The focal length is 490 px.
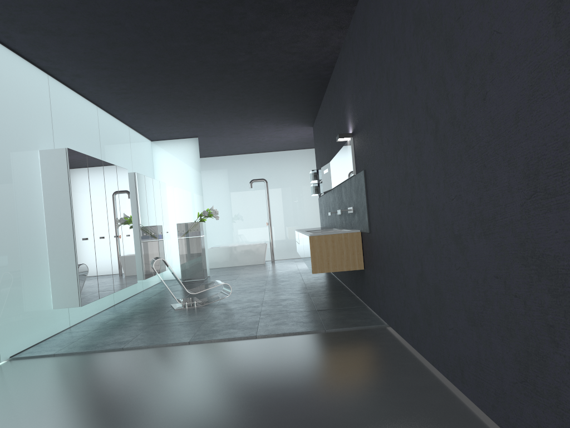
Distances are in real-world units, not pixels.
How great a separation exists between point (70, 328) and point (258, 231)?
33.7ft

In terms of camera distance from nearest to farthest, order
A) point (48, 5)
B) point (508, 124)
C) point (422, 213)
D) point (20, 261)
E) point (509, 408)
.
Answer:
point (508, 124) → point (509, 408) → point (422, 213) → point (48, 5) → point (20, 261)

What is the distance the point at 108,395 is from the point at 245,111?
7.86m

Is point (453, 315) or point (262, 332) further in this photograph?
point (262, 332)

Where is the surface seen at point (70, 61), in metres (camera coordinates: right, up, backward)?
(-3.01, 2.29, -6.92)

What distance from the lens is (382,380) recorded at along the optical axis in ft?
12.7

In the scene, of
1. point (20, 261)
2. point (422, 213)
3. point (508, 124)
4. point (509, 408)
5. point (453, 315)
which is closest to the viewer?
point (508, 124)

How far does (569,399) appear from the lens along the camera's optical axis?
2087mm

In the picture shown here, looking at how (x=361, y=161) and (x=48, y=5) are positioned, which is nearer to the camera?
(x=48, y=5)

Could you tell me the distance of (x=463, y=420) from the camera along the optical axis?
9.89 ft

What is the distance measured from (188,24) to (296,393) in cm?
454

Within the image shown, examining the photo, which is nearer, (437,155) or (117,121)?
(437,155)

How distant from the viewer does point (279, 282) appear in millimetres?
10629

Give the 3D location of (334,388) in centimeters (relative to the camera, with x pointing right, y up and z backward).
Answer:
(38, -125, -379)

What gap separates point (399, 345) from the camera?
15.9 ft

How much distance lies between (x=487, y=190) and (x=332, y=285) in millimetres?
6964

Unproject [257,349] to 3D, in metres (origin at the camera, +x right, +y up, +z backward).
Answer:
(-0.29, -1.31, -5.19)

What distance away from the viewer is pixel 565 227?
2.00 meters

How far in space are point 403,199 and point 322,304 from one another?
3.30m

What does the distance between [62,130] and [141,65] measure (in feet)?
5.39

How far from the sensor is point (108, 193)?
8.38 meters

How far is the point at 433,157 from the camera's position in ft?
11.7

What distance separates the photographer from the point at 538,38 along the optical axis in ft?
6.83
